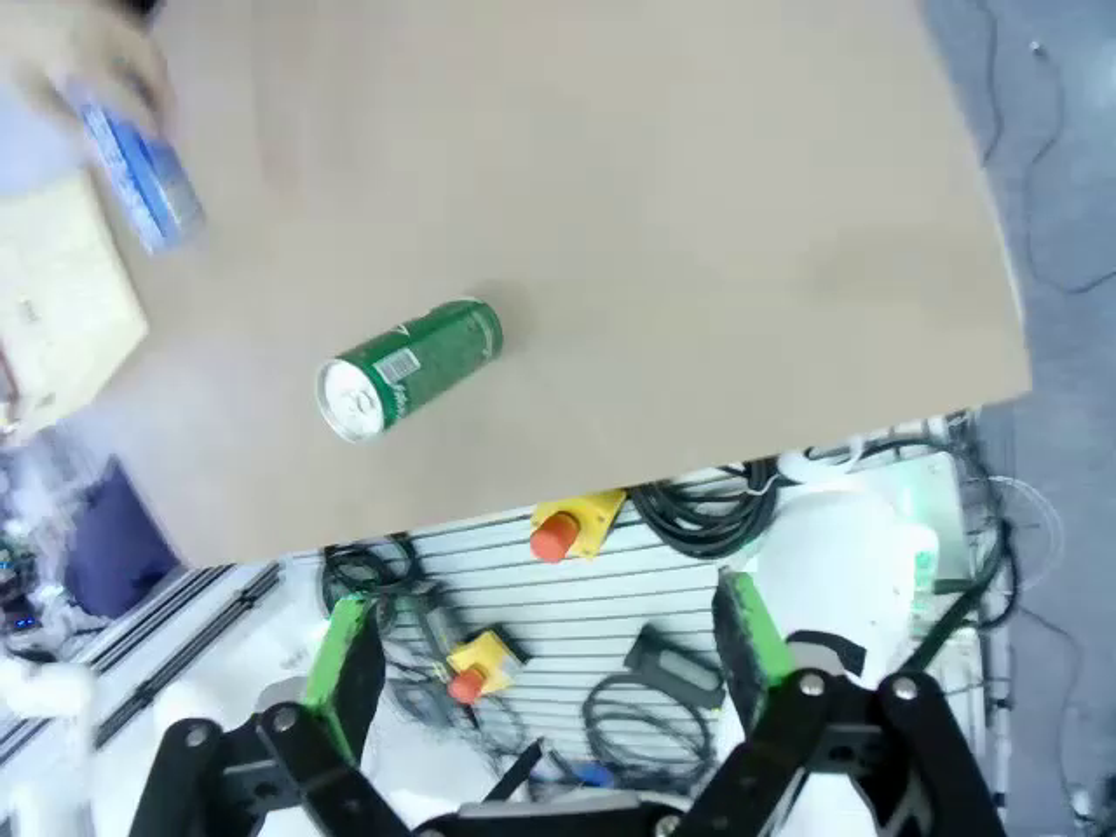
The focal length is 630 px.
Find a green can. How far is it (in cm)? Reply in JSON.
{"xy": [377, 382], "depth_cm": 33.3}
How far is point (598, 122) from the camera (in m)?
0.34
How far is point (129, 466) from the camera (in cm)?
91.7
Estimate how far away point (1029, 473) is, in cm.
111.7
